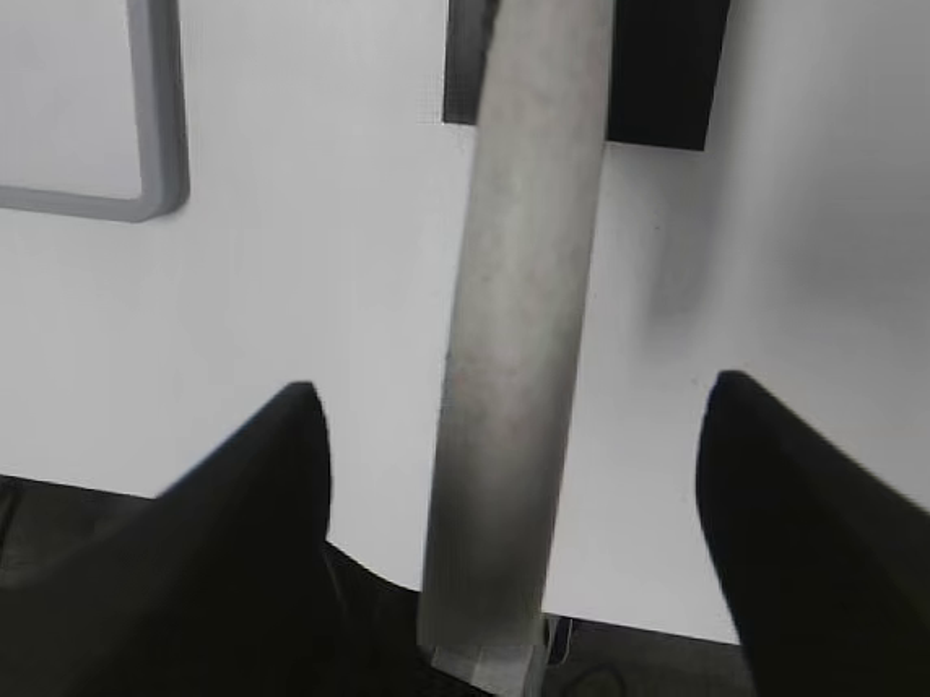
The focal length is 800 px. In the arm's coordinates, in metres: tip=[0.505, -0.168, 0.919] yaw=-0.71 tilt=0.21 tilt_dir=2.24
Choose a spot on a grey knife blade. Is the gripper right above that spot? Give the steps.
Grey knife blade: at (521, 325)
Spot straight below the gripper: (515, 444)
Error right in the image: about 0.002 m
Error up in the image: about 0.024 m
Image right, in the arm's axes = (cos(yaw), sin(yaw)) = (cos(-0.71), sin(-0.71)) = (0.758, -0.652)
Image up, in the arm's axes = (-sin(yaw), cos(yaw)) = (0.652, 0.758)
Move = error right * image right + error up * image up = 0.002 * (0.758, -0.652) + 0.024 * (0.652, 0.758) = (0.017, 0.017) m
Goal = tip + move = (0.505, -0.168) + (0.017, 0.017) = (0.522, -0.151) m
Distance to move = sqrt(0.017^2 + 0.017^2) = 0.024 m
Lined up (within 0.02 m)? 0.024 >= 0.02, so no
